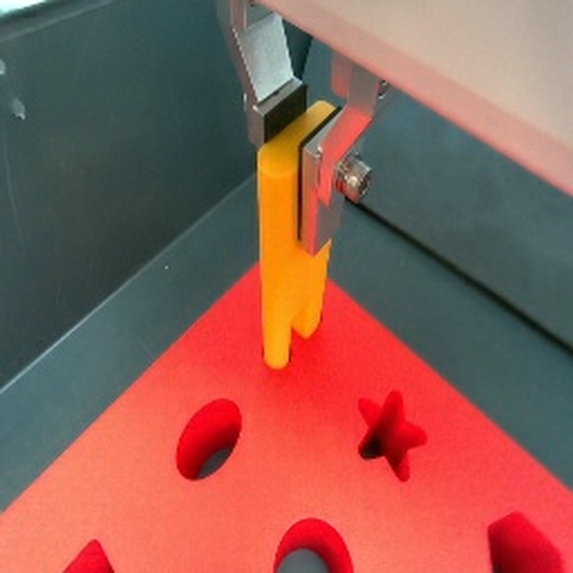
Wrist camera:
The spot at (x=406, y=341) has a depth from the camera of 27.3 centimeters.
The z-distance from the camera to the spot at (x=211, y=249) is 31.6 centimeters.
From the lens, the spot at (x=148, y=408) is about 18.5 centimeters away.
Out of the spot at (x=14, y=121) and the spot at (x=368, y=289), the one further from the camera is the spot at (x=368, y=289).
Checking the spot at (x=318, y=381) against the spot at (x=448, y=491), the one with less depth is the spot at (x=448, y=491).
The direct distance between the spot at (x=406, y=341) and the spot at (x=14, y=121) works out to 29.0 centimeters.
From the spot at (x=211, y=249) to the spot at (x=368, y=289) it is 14.1 centimeters.
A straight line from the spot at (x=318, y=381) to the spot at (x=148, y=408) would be 9.3 centimeters long.
